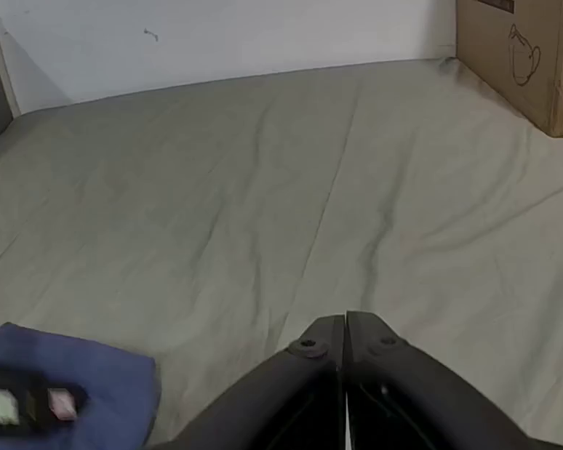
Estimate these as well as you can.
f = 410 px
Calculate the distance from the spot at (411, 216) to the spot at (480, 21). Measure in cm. Roughly 67.1 centimeters.
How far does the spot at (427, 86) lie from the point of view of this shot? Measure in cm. Roughly 89.5 centimeters.
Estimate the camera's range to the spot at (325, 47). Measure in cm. Roughly 111.9 centimeters.
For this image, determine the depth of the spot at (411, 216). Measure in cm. Roughly 51.5 centimeters.
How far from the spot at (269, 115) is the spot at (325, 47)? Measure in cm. Roughly 40.5 centimeters.
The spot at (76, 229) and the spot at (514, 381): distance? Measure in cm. Roughly 60.9 centimeters.
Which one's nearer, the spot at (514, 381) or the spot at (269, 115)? The spot at (514, 381).
